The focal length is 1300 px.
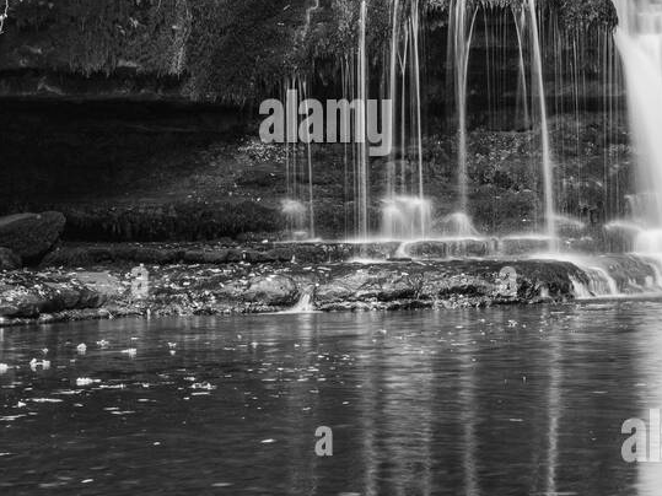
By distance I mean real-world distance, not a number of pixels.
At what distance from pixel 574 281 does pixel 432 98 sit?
4397mm

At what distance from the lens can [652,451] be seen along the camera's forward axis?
23.6ft

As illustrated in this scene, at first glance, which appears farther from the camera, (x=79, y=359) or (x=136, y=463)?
(x=79, y=359)

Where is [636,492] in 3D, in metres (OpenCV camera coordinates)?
(1.45, 1.16, 6.23)

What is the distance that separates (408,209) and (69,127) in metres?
5.44

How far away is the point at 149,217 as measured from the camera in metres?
19.4

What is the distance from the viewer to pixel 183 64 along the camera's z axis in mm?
18675

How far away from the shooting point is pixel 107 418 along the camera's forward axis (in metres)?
8.42

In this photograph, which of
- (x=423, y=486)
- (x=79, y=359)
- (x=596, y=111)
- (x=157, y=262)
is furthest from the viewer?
(x=596, y=111)

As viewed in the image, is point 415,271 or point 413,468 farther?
point 415,271

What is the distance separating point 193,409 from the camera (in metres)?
8.76

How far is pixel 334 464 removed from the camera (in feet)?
22.8

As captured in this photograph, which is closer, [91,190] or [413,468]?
[413,468]

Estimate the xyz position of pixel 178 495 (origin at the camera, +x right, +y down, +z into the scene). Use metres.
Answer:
(-0.72, 1.17, 6.23)

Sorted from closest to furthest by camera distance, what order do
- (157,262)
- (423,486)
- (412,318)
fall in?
(423,486)
(412,318)
(157,262)

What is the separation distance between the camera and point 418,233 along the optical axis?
20288 mm

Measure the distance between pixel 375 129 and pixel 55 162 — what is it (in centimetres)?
508

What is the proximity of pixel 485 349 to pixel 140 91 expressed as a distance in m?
8.68

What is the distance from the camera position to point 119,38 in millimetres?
18217

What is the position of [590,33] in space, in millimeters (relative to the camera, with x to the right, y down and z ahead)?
(3937, -3258, 19624)

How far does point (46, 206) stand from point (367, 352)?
32.9 ft

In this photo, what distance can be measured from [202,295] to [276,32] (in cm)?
503

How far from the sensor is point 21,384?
993 centimetres
